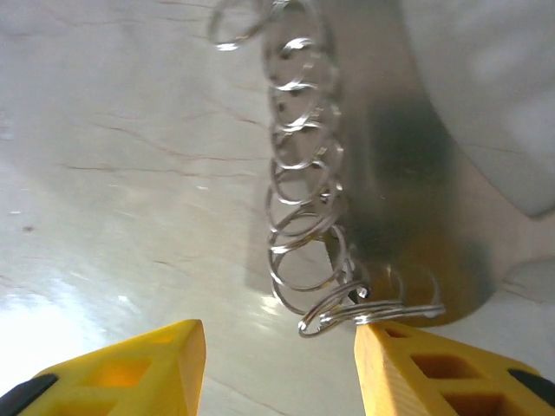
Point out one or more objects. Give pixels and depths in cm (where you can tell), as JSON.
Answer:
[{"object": "chain", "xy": [303, 181]}, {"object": "metal plate", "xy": [403, 165], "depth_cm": 8.8}]

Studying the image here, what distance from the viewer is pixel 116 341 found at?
0.462 ft

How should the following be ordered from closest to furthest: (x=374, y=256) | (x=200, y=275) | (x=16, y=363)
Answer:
(x=374, y=256) < (x=200, y=275) < (x=16, y=363)

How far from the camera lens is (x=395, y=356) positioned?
0.223 ft

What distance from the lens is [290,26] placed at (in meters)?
0.09

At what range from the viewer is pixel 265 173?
4.03 inches

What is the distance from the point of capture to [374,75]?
86 millimetres

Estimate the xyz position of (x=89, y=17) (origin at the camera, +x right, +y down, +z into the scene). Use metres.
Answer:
(-0.061, -0.064, 0.113)

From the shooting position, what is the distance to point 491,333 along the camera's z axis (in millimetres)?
89

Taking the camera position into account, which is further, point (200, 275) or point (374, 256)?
point (200, 275)

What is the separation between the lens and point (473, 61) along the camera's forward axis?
0.08 meters

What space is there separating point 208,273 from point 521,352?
0.09 metres

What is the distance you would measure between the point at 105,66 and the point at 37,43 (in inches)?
1.27

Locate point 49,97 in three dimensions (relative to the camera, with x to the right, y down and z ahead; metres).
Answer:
(-0.084, -0.042, 0.126)

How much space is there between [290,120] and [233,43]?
0.093 ft

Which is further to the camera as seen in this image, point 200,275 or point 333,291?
point 200,275

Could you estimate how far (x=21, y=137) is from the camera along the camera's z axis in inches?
5.35
